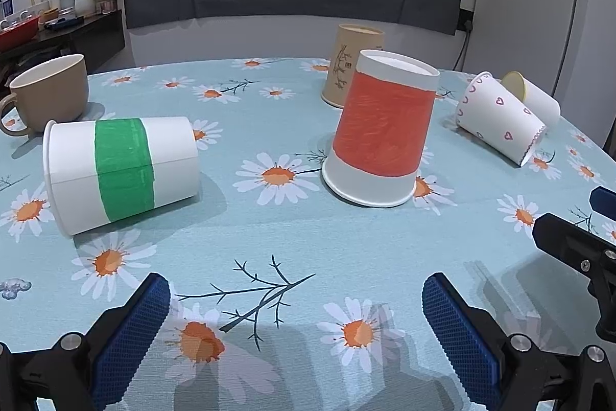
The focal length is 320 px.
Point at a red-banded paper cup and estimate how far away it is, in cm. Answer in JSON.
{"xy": [379, 136], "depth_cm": 18.5}
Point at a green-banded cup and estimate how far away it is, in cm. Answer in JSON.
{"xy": [122, 172], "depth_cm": 15.2}
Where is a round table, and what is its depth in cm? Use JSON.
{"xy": [295, 243], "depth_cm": 18.2}
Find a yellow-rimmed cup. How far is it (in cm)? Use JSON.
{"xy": [530, 100], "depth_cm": 32.2}
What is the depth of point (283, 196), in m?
0.215
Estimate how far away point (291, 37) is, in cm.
93.7
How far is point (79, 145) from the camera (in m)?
0.140
